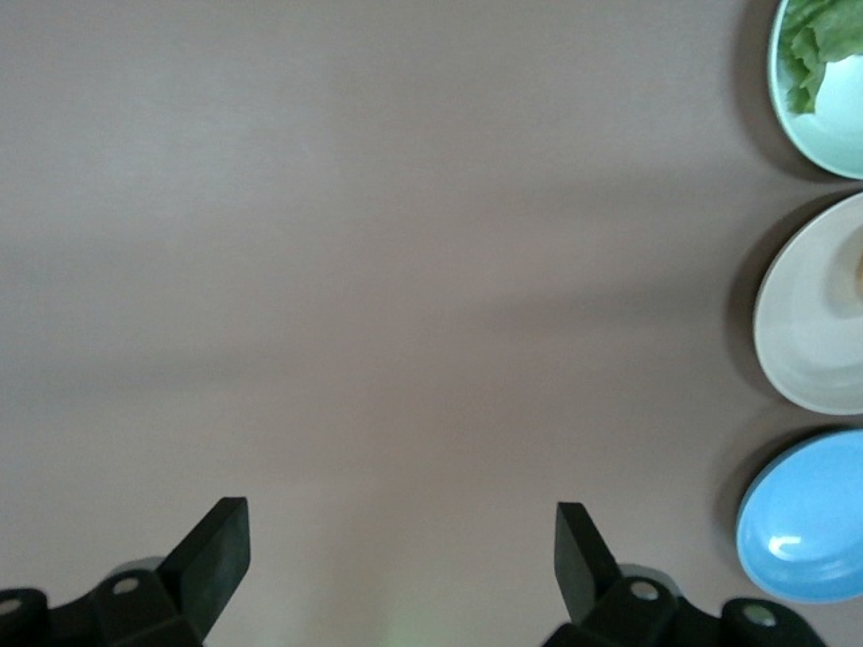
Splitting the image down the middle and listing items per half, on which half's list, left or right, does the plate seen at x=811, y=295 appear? right
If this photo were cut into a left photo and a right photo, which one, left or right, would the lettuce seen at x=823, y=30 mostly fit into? right
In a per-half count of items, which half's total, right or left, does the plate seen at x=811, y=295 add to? right
